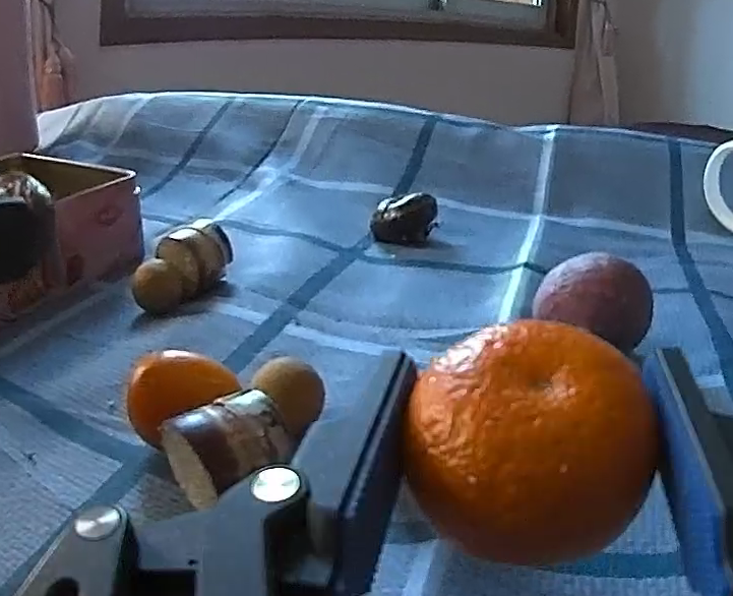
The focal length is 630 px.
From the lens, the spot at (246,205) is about 0.44 metres away.
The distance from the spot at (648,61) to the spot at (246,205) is 2.52 metres.
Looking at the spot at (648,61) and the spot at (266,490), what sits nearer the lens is the spot at (266,490).
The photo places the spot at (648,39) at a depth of 2.33 metres.
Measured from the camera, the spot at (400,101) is 1.84 metres away.
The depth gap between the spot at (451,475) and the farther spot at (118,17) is 1.13 metres.
